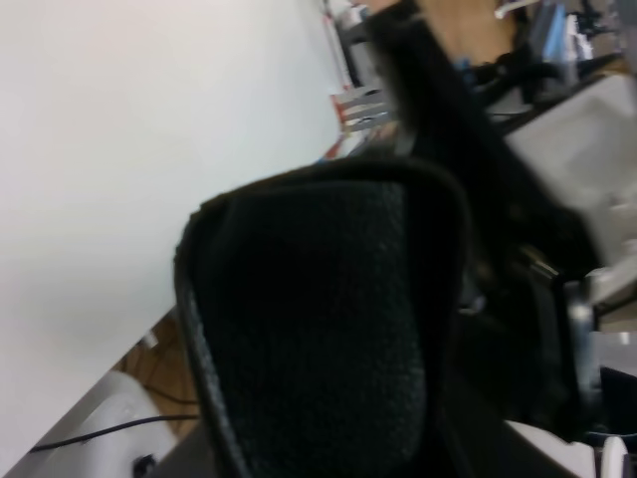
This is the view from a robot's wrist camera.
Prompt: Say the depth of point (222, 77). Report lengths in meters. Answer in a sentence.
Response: From the viewpoint of this photo, point (222, 77) is 0.615 m away.

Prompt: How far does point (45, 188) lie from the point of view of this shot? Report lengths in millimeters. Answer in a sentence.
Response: In this image, the depth of point (45, 188) is roughly 424 mm.

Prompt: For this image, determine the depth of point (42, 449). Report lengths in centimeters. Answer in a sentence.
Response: Point (42, 449) has a depth from the camera of 44.6 cm.

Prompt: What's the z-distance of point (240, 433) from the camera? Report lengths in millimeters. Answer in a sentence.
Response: The camera is separated from point (240, 433) by 72 mm.

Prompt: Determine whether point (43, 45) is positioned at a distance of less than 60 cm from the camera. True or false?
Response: true

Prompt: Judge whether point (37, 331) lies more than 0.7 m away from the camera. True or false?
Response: false

